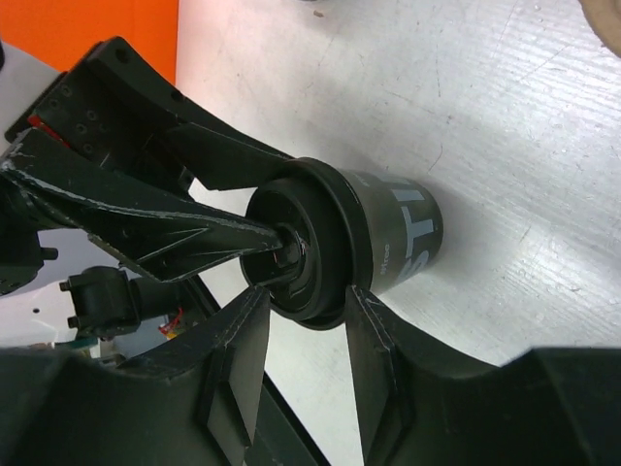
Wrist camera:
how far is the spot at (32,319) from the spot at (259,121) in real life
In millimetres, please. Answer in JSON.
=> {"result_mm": 340}
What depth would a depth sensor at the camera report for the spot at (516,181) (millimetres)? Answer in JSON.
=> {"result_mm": 205}
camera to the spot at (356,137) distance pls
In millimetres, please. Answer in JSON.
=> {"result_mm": 286}
